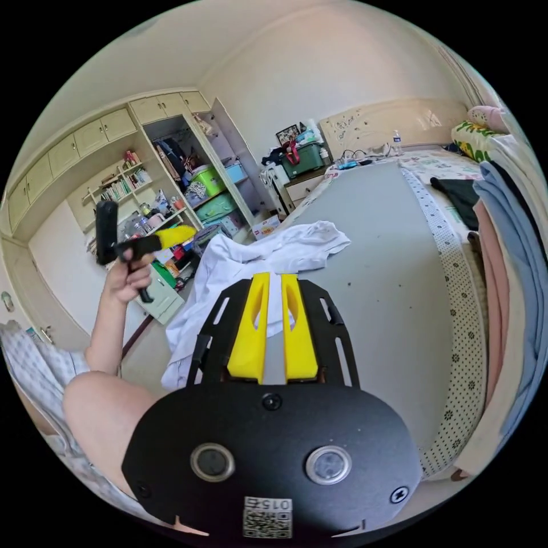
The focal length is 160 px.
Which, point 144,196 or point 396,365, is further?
point 144,196

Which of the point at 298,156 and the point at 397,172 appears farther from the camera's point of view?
the point at 298,156

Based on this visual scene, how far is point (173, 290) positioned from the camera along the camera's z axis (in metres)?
2.875

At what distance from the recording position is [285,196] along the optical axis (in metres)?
3.253

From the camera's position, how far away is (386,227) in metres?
0.514

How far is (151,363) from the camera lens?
1991 millimetres

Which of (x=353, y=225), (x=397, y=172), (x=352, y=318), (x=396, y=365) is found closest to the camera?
(x=396, y=365)

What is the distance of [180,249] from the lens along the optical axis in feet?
11.195

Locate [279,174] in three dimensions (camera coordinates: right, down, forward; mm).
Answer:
(79, -2158, 2995)

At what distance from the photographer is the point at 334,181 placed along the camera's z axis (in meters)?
1.589

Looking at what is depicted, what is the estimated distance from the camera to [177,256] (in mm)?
3377

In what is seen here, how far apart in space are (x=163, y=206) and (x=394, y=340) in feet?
14.135

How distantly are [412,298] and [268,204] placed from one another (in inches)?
191.05

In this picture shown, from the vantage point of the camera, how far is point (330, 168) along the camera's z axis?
7.722 ft

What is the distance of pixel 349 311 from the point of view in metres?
0.358

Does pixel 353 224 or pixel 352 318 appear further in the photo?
pixel 353 224

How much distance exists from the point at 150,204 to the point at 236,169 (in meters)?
2.465

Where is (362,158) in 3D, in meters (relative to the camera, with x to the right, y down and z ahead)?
(1.399, -1.895, 1.952)

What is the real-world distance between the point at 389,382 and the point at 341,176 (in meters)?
2.180

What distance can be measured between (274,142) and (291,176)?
3.599 ft

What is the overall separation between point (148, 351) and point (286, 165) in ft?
15.291

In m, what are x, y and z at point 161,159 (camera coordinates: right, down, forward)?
(-2.425, -2.501, 2.363)

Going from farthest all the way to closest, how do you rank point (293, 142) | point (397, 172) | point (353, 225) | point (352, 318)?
1. point (293, 142)
2. point (397, 172)
3. point (353, 225)
4. point (352, 318)
